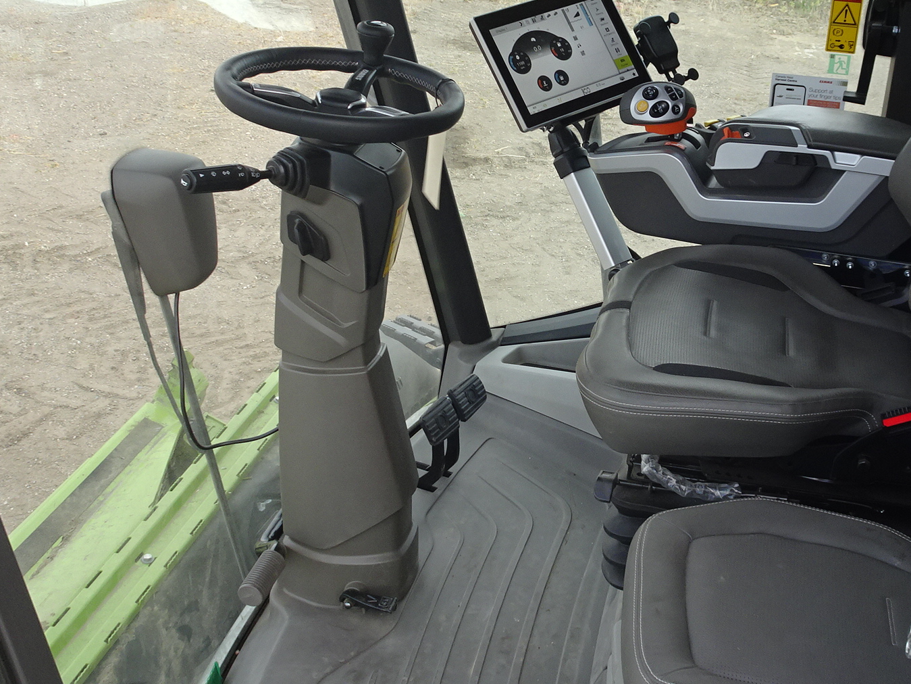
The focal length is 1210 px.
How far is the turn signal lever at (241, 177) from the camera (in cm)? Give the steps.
Edge pixels: (181, 173), (309, 175)
Real size ~ 19.0 cm
Apparent size = sqrt((309 - 181)**2 + (175 - 173)**2) = 128 px
Depth = focal length * real size / apparent size = 1210 * 19.0 / 128 = 179.6 cm
